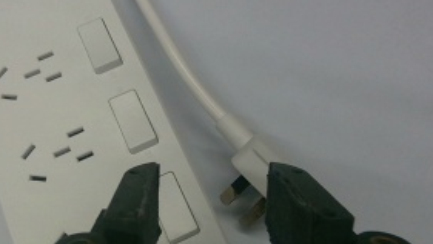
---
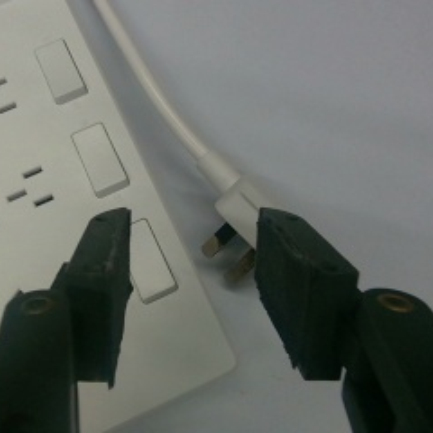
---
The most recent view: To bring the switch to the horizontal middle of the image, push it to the right.
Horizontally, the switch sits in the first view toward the left.
